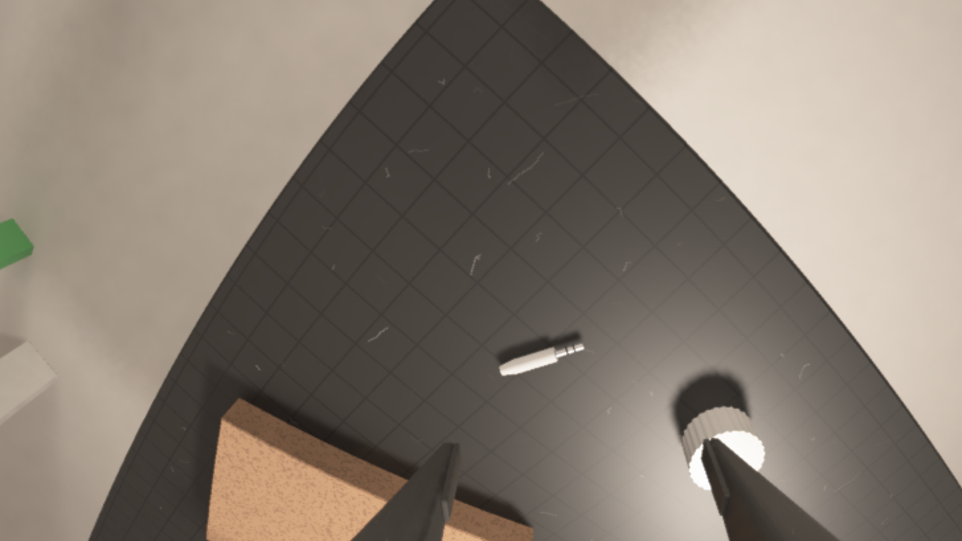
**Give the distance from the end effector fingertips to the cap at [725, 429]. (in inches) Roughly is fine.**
4 in.

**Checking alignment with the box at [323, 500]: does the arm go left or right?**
Left.

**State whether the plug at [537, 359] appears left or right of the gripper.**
Left.

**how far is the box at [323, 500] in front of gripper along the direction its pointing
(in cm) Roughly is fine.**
7 cm.

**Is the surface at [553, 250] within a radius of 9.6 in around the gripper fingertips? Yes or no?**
Yes.

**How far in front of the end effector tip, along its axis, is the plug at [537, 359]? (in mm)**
87 mm.

